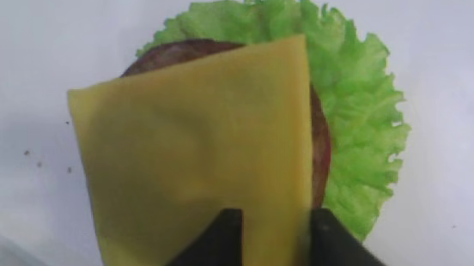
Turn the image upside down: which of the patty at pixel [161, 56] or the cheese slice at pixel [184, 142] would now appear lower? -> the patty
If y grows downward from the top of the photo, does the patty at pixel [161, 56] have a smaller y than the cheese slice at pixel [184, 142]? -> yes
